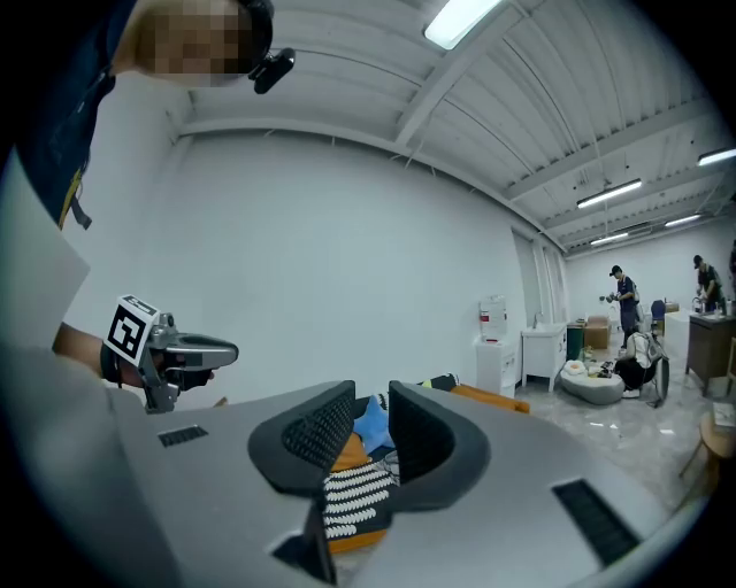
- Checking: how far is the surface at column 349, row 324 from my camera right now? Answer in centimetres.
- 122.8 centimetres
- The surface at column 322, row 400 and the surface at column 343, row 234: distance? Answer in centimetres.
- 134.5 centimetres
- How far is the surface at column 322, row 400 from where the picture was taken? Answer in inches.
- 3.1 inches
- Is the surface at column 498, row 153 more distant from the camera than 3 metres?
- No
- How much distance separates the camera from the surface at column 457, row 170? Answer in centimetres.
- 176.0 centimetres
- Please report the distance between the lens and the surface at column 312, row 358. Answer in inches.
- 43.2 inches
